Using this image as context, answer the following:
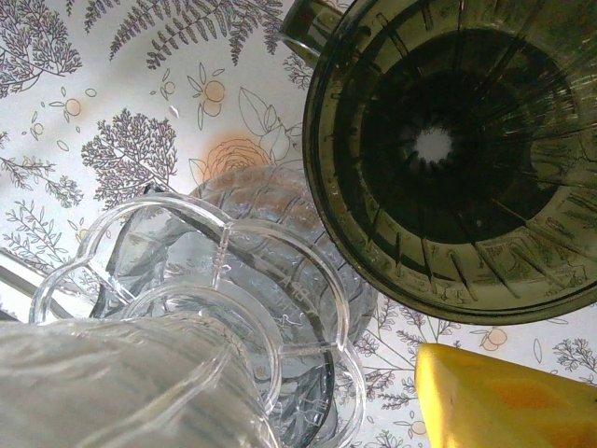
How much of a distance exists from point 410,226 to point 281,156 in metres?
0.082

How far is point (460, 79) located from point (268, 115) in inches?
3.53

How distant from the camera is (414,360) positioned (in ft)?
0.654

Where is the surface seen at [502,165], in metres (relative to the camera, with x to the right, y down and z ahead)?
(0.083, -0.024, 0.149)

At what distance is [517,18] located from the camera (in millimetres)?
108

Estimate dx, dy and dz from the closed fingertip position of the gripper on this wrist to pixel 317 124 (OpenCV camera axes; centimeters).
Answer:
(0.3, -6.3, 0.9)

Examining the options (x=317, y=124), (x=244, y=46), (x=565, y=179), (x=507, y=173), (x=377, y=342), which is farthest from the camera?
(x=377, y=342)

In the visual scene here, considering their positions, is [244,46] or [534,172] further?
[244,46]

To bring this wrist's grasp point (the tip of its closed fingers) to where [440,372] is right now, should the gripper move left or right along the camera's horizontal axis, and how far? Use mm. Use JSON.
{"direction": "right", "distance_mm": 29}

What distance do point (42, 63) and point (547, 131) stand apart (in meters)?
0.243

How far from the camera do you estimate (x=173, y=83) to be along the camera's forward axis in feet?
0.614

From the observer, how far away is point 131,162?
0.199m

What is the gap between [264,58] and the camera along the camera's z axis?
0.178m

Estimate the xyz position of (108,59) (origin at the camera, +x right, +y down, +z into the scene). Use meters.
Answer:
(-0.101, -0.086, 0.189)

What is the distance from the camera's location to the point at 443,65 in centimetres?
13.1

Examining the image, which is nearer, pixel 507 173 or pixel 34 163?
pixel 507 173

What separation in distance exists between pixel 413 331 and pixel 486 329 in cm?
3.7

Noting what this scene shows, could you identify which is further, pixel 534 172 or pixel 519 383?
pixel 534 172

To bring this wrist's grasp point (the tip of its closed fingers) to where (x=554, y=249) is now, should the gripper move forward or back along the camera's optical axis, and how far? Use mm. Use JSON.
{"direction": "forward", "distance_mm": 21}

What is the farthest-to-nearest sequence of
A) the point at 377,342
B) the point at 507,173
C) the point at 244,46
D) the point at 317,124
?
the point at 377,342 → the point at 244,46 → the point at 507,173 → the point at 317,124

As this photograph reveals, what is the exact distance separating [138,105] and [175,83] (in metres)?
0.024

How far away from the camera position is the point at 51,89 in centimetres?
19.7

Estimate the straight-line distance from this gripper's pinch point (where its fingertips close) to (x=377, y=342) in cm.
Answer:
11.8

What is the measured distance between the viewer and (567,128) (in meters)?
0.122

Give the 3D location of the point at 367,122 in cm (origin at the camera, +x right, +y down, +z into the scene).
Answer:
(2.3, -3.5, 12.8)

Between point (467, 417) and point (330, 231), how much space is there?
0.055m

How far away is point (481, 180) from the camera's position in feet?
0.511
